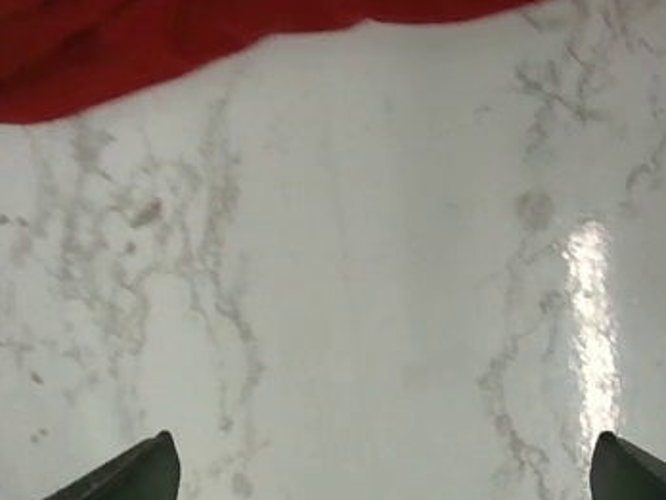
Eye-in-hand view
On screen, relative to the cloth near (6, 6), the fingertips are lower.
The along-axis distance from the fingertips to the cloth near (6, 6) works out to 24.1 cm.
